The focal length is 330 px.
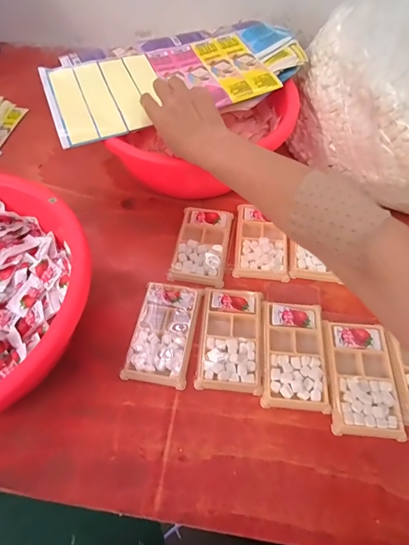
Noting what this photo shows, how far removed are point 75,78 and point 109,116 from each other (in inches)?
4.10

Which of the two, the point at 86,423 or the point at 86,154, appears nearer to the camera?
the point at 86,423

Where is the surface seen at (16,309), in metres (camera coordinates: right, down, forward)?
(-0.224, 0.045, 0.395)

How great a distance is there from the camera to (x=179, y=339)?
42.4 cm

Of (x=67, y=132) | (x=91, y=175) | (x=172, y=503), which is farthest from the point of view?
(x=91, y=175)

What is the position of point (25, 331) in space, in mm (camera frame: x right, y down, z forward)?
(-201, 66, 373)

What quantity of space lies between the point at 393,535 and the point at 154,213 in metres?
0.498

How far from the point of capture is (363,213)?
10.73 inches

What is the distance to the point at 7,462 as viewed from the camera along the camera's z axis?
1.190 feet

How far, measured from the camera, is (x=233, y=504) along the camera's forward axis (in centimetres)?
33.9

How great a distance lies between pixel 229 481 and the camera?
1.147 feet

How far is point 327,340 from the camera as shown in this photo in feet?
1.391

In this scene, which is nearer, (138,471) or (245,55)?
(138,471)

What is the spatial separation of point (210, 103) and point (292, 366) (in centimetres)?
33.6

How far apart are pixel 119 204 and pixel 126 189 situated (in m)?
0.036

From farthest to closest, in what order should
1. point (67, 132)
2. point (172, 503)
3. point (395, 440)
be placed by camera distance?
1. point (67, 132)
2. point (395, 440)
3. point (172, 503)

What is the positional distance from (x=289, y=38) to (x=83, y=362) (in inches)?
23.21

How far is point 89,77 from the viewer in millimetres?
521

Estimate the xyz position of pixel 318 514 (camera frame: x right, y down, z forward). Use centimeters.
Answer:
(11.5, 24.2, 33.1)

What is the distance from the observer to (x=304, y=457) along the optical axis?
359 mm

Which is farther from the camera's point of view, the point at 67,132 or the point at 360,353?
the point at 67,132

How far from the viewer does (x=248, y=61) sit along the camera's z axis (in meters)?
0.545

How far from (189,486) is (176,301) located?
216 mm
